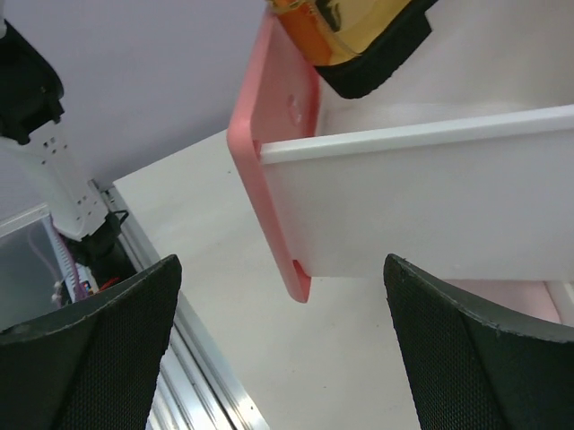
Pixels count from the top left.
(1) What depth does the camera see pixel (202, 348) at?
Solution: About 549 mm.
(2) Guess how far pixel (237, 157) is from the lens.
Solution: About 177 mm.
(3) From this vantage point, how far off is pixel (274, 73)?
Solution: About 228 mm.
(4) How far apart, point to point, are pixel (274, 73) and pixel (481, 184)?
Solution: About 142 mm.
(5) Give me the range from the camera to pixel (512, 36).
Solution: About 375 mm.
